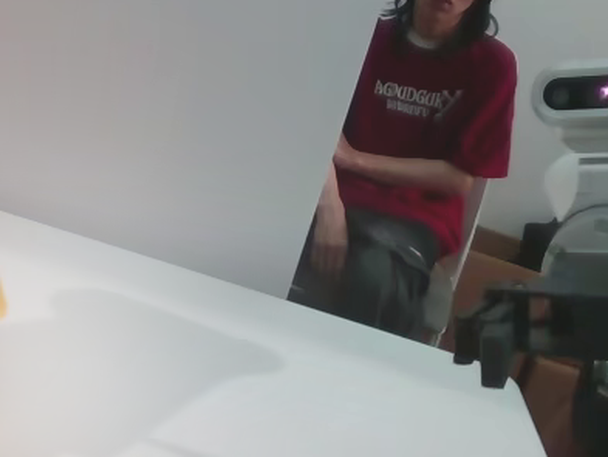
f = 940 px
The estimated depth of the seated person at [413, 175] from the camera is 7 feet.
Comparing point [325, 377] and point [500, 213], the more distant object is point [500, 213].
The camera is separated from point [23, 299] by 2 feet.
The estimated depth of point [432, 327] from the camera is 6 feet.
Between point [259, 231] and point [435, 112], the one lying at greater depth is point [435, 112].
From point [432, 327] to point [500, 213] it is 4 feet.
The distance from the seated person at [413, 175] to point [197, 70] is 5 feet.
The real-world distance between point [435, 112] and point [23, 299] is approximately 6 feet.
